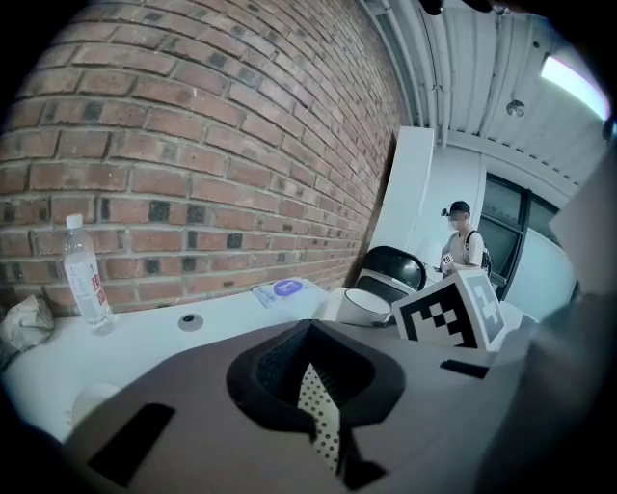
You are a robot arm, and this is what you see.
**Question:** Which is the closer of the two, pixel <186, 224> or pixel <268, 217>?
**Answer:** Pixel <186, 224> is in front.

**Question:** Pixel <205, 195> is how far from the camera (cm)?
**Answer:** About 26.6 cm from the camera.

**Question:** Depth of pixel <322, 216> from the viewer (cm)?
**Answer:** It's roughly 59.6 cm from the lens.

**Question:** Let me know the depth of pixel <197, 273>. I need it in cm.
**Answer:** 30.5 cm.

